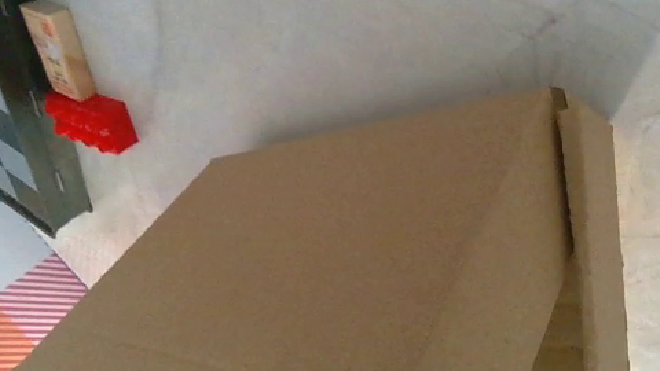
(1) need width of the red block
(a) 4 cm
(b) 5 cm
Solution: a
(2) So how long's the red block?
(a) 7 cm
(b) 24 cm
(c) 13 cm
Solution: a
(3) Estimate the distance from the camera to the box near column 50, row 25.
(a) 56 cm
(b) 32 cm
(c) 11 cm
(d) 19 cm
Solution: b
